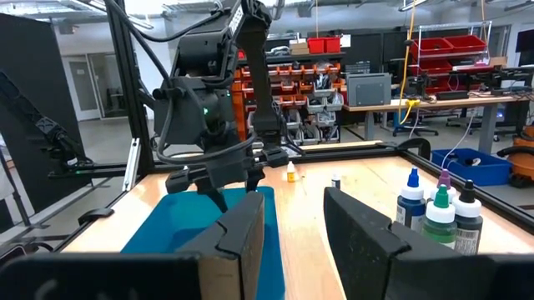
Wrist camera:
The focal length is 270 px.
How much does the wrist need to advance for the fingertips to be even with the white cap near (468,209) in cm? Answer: 16.5
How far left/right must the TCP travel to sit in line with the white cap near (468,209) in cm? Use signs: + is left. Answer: -21.7
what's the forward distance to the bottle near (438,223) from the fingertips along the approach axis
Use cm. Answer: 15.0
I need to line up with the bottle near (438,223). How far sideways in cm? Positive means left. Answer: -17.6
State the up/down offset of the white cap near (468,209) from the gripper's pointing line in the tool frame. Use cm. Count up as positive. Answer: -11.3
